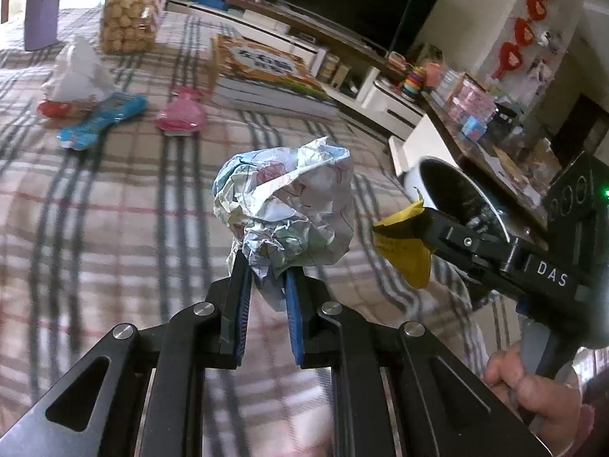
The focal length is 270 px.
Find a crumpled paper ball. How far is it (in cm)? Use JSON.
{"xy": [286, 205], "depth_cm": 10.4}
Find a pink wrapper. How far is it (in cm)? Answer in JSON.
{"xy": [182, 115], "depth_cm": 22.7}
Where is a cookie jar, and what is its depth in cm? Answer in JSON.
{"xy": [131, 5], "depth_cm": 27.1}
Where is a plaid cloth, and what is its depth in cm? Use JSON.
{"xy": [46, 222], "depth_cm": 12.9}
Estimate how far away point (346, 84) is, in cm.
168.3
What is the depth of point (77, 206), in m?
0.146
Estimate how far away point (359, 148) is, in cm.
31.4
